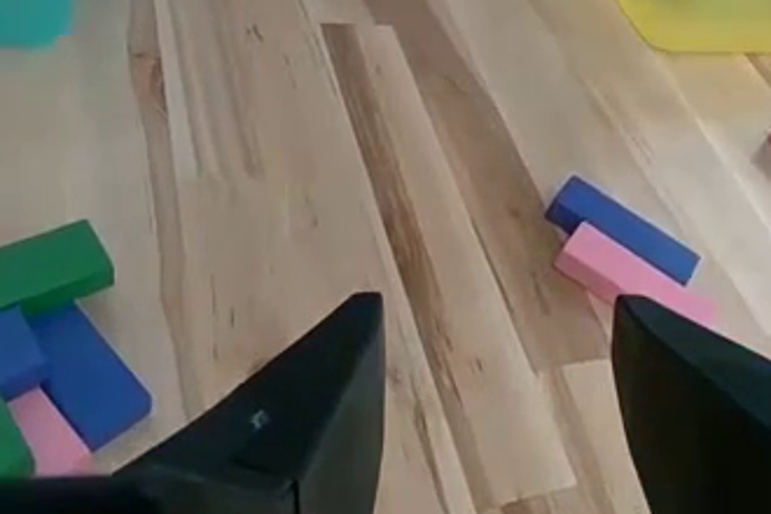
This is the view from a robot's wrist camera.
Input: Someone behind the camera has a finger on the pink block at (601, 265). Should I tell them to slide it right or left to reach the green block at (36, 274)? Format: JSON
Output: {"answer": "left"}
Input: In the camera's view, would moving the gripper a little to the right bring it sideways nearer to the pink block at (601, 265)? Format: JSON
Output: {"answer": "yes"}
